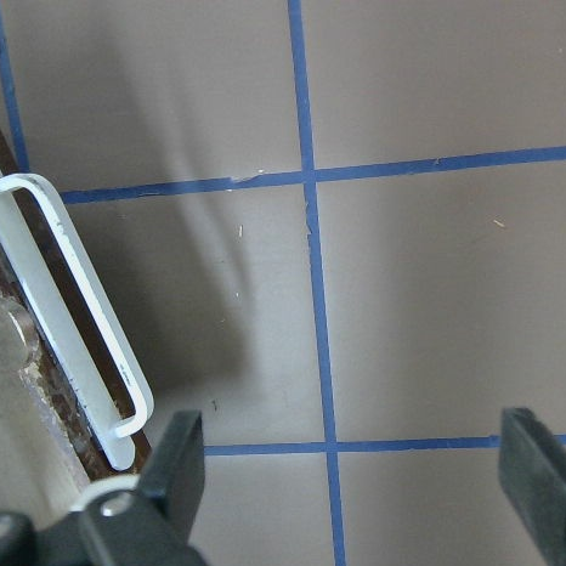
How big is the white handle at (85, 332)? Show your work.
Physical size ≈ 16.3 cm
Opposite edges: (9, 176), (134, 433)
Apparent size = √((134 − 9)² + (433 − 176)²) = 286 px
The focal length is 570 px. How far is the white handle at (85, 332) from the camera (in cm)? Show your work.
Depth = focal length × physical size ÷ apparent size = 570 × 16.3 ÷ 286 = 32.5 cm
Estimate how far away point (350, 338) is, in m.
0.475
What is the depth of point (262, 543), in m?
0.532
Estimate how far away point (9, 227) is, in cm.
31.7
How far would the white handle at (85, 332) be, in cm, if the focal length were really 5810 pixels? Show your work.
Depth = focal length × physical size ÷ apparent size = 5810 × 16.3 ÷ 286 = 331.1 cm
